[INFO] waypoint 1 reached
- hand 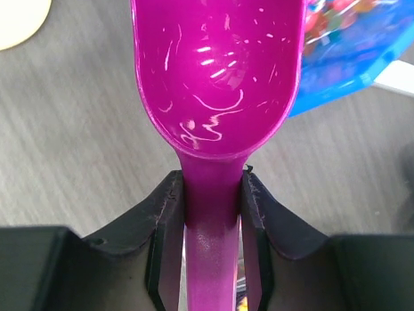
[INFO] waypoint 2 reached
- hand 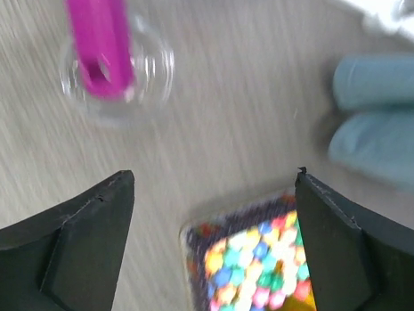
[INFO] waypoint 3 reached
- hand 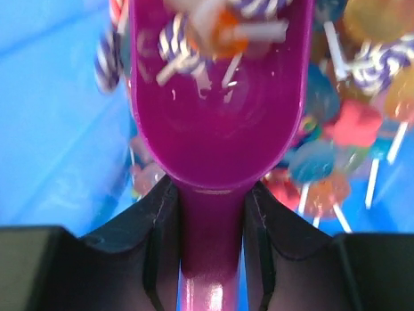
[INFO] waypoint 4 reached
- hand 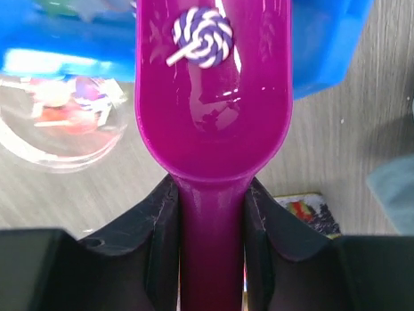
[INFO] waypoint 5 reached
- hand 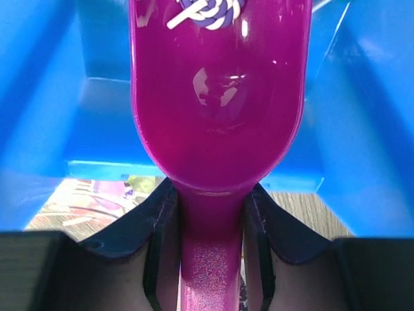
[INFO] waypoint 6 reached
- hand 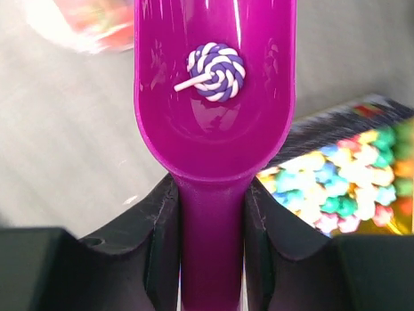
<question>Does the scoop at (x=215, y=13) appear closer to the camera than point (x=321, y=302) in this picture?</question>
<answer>nope</answer>
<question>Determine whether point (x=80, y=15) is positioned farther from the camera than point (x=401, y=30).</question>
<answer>nope</answer>
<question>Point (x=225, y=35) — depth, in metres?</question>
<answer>0.133m</answer>
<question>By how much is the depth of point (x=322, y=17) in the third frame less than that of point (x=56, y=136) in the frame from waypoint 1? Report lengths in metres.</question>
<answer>0.145m</answer>
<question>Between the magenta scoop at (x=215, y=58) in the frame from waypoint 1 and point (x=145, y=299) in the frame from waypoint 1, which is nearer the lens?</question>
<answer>point (x=145, y=299) in the frame from waypoint 1</answer>
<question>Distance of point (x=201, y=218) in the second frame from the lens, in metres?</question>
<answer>0.384m</answer>
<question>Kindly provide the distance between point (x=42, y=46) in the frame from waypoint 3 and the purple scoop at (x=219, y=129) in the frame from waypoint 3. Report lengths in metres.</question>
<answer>0.091m</answer>
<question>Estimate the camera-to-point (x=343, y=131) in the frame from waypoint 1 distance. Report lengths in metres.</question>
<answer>0.378m</answer>
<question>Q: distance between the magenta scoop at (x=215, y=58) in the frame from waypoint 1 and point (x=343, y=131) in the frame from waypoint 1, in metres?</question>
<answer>0.291m</answer>
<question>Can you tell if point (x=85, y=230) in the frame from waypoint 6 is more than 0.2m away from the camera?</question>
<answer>yep</answer>
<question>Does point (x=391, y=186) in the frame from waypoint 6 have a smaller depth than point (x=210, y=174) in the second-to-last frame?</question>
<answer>nope</answer>
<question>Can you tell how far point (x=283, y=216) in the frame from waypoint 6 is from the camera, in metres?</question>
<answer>0.095m</answer>
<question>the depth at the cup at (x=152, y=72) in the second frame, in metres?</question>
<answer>0.327m</answer>
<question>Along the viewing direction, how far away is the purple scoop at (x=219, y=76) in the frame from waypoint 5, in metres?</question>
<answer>0.129m</answer>
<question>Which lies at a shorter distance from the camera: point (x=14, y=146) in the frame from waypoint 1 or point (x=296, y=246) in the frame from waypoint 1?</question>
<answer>point (x=296, y=246) in the frame from waypoint 1</answer>
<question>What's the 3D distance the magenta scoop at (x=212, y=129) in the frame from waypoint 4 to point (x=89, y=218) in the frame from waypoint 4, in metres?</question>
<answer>0.274m</answer>
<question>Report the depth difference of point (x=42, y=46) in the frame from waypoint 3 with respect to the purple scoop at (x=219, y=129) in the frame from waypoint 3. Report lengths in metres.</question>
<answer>0.028m</answer>
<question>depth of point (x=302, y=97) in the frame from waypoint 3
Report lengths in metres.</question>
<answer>0.108m</answer>
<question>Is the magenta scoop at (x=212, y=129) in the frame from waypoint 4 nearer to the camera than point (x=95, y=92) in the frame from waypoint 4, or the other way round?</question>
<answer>the magenta scoop at (x=212, y=129) in the frame from waypoint 4</answer>
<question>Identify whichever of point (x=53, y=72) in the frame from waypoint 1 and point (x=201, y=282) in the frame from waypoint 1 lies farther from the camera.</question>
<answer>point (x=53, y=72) in the frame from waypoint 1</answer>
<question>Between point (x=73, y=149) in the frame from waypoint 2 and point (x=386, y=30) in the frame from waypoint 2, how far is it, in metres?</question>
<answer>0.406m</answer>
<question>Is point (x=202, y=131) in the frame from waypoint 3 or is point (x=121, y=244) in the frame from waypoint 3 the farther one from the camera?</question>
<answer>point (x=202, y=131) in the frame from waypoint 3</answer>
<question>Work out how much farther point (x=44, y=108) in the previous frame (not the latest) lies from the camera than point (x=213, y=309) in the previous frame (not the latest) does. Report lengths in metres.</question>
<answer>0.021m</answer>
